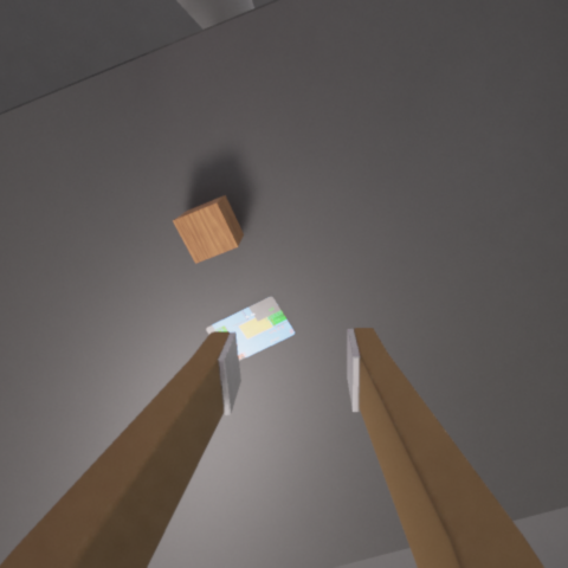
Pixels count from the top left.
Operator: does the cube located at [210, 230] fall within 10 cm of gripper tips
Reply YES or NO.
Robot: NO
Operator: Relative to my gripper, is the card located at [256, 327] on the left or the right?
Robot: Confirmed: left.
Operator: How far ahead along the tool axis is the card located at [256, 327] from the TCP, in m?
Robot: Estimated 0.259 m.
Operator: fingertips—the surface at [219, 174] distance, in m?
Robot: I estimate 0.269 m.
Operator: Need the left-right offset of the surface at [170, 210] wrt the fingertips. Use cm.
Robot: About 13.2 cm left.
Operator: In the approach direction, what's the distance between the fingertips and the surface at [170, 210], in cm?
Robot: 25.1 cm or so.
